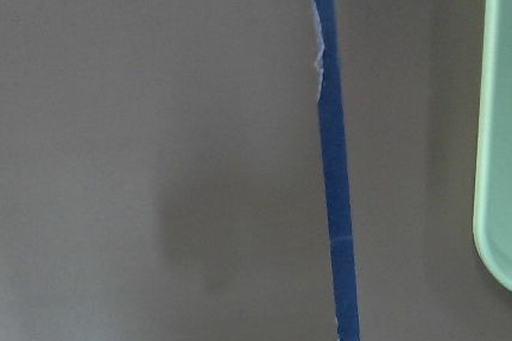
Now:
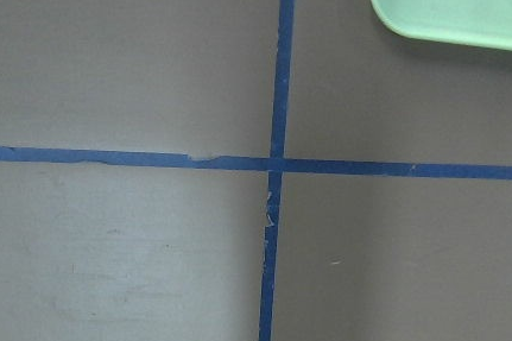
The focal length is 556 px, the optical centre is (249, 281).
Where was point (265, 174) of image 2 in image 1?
out of view
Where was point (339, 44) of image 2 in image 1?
[435, 316]
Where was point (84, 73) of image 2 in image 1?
out of view
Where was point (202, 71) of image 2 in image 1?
out of view
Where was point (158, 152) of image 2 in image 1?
out of view
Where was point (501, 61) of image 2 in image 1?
out of view
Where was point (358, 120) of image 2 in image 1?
out of view
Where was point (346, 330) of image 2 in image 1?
out of view
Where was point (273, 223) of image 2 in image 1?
out of view
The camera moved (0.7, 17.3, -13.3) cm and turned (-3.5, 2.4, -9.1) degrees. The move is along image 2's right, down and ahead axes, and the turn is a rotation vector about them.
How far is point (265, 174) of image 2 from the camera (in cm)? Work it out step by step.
In image 1: out of view, so can't triangulate
Estimated depth ≈ 40.7 cm
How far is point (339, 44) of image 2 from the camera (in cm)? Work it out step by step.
In image 1: (435, 316)
Lens distortion: small
Without the rotation = (435, 316) rotated by (3.5, -2.4, 9.1) degrees = (404, 309)
Parallax in y = 309 - 44 = 265 px
Pixels from centre = 309 - 281 = 28 px
Depth = (focal length · move down - pixels from centre · move ahead) / parallax = (556 · 17.3 - 28 · (-13.3)) / 265 = (9618.8 - (-372.4)) / 265 = 9991.2 / 265 = 37.7 cm
